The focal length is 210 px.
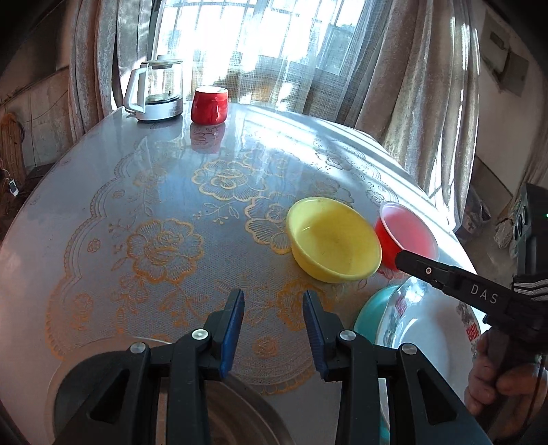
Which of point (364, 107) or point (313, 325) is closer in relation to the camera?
point (313, 325)

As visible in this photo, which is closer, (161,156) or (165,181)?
(165,181)

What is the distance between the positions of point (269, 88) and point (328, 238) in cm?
84.8

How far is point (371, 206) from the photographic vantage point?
35.5 centimetres

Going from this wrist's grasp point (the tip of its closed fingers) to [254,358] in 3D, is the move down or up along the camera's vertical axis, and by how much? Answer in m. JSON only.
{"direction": "down", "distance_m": 0.067}

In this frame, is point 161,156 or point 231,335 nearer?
point 231,335

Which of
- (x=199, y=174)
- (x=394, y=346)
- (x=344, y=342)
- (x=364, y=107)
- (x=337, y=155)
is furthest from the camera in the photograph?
(x=364, y=107)

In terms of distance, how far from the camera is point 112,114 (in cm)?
42.6

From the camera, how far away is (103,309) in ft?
0.471

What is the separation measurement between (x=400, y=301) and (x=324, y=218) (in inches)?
5.42

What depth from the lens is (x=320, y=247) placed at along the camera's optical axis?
254 millimetres

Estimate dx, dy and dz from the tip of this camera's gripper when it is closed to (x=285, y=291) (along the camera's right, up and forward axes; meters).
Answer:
(0.014, -0.019, 0.078)

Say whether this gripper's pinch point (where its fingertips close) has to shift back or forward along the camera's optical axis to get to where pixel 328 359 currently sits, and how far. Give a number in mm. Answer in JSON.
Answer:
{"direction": "back", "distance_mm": 62}

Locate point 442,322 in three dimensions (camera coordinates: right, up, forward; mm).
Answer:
(212, -103, 182)

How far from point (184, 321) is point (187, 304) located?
18 mm

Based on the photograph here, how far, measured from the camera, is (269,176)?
33.6 cm

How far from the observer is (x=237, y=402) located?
9.7 cm

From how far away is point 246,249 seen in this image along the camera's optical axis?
0.232 metres

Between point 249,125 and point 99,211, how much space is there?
0.406 metres

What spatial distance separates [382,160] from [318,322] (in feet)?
2.095

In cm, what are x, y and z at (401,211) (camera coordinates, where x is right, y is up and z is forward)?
(20.4, 4.3, 28.5)

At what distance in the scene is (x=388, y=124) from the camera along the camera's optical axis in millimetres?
790

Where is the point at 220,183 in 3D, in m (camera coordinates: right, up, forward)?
(-0.077, 0.081, 0.296)

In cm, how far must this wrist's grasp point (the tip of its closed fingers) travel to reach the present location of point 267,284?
8.0

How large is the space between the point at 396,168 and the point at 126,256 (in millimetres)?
701

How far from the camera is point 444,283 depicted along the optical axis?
106 millimetres

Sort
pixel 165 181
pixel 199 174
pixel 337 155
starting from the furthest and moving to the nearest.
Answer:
1. pixel 337 155
2. pixel 199 174
3. pixel 165 181
